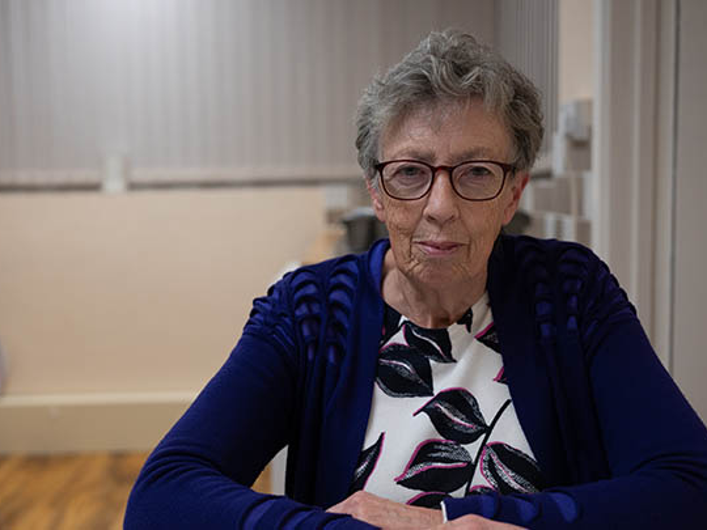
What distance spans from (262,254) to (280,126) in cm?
62

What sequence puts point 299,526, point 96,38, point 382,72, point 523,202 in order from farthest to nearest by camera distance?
point 96,38 → point 523,202 → point 382,72 → point 299,526

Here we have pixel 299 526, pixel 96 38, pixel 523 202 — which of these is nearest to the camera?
pixel 299 526

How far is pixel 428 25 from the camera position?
12.3 ft

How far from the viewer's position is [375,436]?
40.9 inches

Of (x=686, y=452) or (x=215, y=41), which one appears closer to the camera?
(x=686, y=452)

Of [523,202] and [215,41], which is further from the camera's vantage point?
[215,41]

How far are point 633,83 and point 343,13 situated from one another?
7.32 ft

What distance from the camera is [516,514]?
2.71 ft

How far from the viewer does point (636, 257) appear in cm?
179

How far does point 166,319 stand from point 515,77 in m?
2.91

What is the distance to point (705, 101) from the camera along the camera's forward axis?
173 centimetres

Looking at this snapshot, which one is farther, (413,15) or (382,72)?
(413,15)

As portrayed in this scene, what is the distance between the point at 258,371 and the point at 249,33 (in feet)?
9.80

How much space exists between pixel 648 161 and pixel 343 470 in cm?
110

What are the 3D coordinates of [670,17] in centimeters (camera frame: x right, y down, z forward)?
(68, -53, 173)

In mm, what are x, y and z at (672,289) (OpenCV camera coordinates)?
(706, 55, 1787)

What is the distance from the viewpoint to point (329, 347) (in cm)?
106

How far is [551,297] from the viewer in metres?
1.08

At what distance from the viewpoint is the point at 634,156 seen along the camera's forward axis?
1760 mm

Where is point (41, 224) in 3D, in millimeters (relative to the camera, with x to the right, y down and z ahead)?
(-1416, -184, 3560)

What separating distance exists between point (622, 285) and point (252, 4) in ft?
8.27

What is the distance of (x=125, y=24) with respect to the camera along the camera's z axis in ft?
12.0
